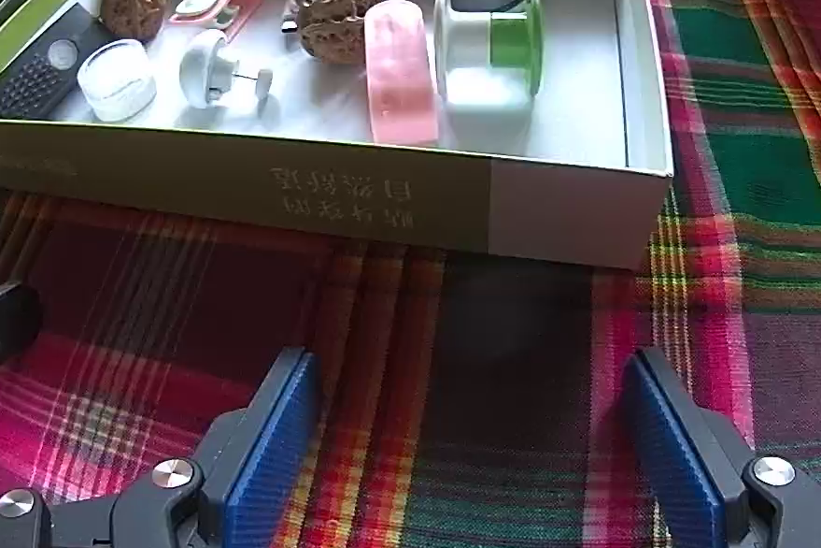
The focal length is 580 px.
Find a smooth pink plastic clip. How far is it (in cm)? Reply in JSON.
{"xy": [401, 84], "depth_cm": 15.0}
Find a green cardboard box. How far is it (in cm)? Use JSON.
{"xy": [572, 181], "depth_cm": 11.5}
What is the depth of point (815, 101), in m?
0.18
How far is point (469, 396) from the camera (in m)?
0.12
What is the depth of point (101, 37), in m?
0.19
